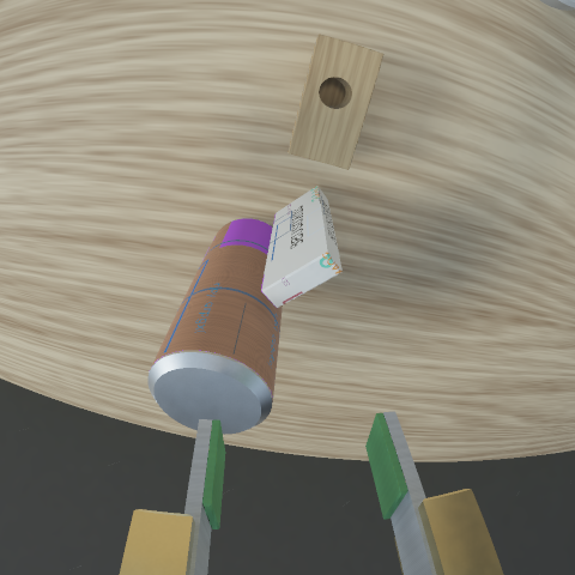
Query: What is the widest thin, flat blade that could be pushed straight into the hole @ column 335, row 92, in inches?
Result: 0.6 inches
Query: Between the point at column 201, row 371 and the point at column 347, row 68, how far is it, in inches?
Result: 5.8 inches
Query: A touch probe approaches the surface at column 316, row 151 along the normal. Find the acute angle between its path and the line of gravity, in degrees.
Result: 0°
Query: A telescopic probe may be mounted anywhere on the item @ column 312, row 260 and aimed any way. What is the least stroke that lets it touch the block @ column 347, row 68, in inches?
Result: 0.9 inches
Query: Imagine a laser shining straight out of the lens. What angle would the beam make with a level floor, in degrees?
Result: 56°
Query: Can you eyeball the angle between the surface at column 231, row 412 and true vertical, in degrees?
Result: 90°
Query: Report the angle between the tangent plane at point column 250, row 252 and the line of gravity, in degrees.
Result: 0°
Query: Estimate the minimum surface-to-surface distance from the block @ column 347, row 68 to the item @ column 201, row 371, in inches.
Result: 2.2 inches
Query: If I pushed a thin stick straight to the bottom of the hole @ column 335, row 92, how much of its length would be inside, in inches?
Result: 1.0 inches
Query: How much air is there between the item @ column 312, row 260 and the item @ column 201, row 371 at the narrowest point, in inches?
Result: 0.2 inches
